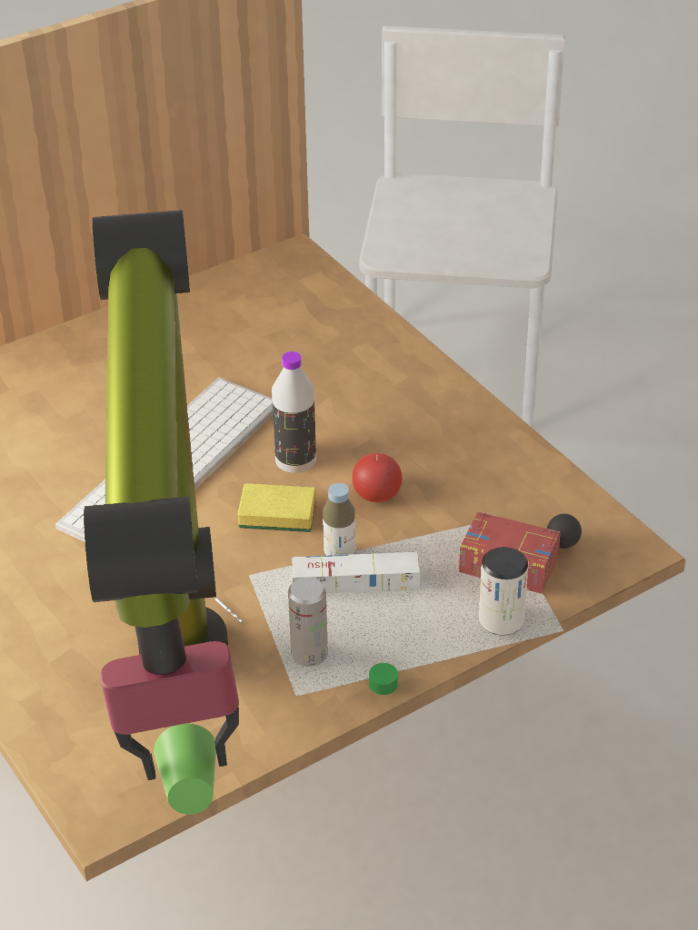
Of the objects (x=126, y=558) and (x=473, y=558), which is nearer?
(x=126, y=558)

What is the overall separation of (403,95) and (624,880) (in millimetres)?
1906

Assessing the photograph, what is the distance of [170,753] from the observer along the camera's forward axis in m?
1.931

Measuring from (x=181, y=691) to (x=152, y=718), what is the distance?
0.045 meters

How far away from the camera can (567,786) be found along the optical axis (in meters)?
3.492

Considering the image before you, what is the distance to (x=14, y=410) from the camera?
299.0 cm

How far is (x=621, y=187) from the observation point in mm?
5144

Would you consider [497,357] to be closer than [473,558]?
No

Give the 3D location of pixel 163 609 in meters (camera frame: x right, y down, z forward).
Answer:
(-0.188, 0.147, 1.800)

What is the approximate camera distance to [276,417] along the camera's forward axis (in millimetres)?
2801

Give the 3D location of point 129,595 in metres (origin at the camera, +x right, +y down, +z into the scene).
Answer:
(-0.220, 0.131, 1.782)

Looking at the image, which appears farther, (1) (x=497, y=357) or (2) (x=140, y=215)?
(1) (x=497, y=357)

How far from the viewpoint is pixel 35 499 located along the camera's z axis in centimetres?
282.0

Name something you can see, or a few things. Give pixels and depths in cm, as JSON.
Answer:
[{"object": "ball", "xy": [566, 529], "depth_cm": 268.3}, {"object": "box", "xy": [361, 571], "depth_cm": 263.3}]

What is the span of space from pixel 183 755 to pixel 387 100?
2.574 metres

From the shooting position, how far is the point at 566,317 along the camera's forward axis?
4.668 metres

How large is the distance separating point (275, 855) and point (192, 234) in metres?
1.180

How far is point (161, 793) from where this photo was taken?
7.780 ft
